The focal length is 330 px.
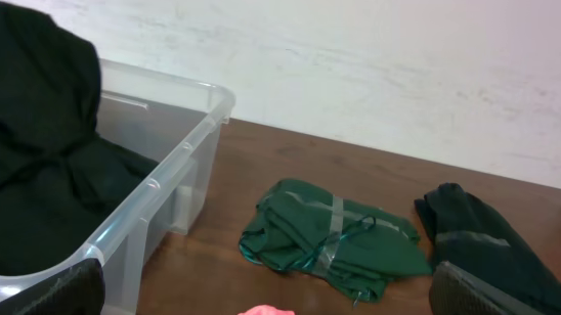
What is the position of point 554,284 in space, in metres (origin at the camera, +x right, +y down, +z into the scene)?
(0.272, 0.127, 0.337)

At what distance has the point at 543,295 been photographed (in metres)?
0.320

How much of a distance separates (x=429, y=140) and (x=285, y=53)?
0.306 meters

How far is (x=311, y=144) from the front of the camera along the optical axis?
594mm

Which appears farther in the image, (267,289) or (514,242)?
(514,242)

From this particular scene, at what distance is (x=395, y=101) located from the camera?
23.18 inches

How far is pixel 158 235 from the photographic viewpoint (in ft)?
1.020

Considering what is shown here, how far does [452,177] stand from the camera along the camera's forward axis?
0.594 meters

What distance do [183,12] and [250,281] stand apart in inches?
17.63

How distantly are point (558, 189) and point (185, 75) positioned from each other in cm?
72.7

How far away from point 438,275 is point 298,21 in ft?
1.685

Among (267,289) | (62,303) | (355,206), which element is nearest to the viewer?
(62,303)

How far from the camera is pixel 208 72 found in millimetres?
587

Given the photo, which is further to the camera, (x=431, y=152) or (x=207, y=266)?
(x=431, y=152)

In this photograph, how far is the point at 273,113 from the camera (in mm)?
614

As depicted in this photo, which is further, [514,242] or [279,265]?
[514,242]

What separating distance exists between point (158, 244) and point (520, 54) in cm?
60.0

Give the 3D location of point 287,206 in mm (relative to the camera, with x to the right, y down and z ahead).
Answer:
(7, 51, 345)

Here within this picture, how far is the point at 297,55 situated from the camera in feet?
1.851

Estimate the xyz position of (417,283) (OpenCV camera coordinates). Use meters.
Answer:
(0.143, 0.133, 0.350)

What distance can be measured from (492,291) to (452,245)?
1.108 feet

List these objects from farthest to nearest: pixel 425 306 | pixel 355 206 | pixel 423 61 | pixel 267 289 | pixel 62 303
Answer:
pixel 423 61 > pixel 355 206 > pixel 425 306 > pixel 267 289 > pixel 62 303

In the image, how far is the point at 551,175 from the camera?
2.076ft
